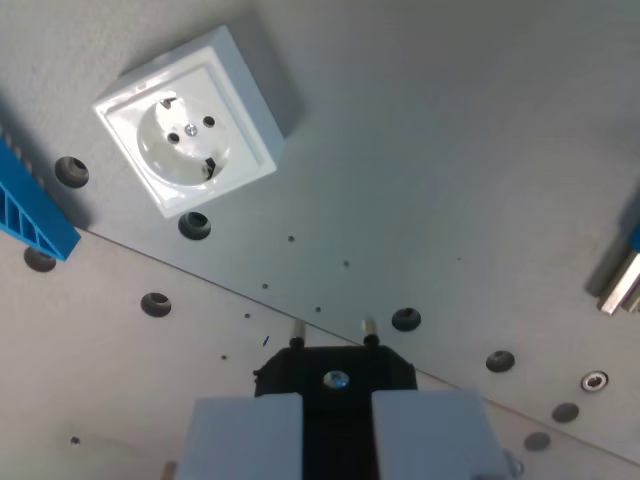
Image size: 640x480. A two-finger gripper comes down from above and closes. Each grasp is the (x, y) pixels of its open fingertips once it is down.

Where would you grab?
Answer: [[154, 29], [242, 196]]

